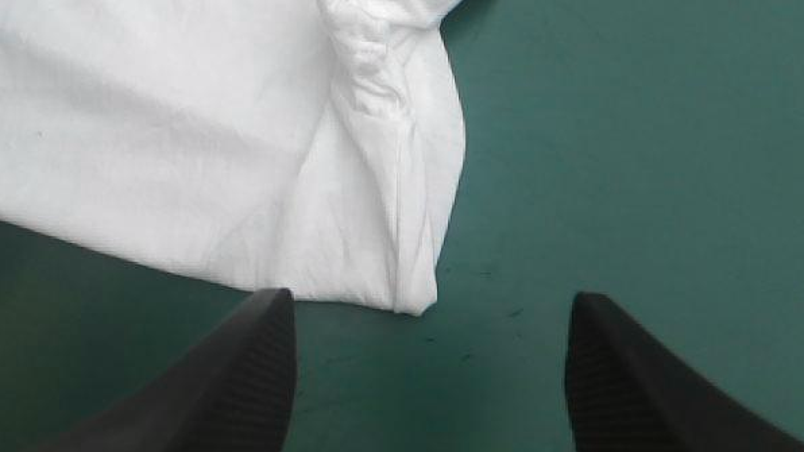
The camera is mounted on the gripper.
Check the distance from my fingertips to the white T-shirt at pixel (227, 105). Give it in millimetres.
254 mm, roughly.
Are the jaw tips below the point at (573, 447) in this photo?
No.
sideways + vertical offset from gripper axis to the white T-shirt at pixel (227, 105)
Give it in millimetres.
It's 104 mm to the left and 22 mm down in the gripper's frame.
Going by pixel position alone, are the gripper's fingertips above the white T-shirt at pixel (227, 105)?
No.
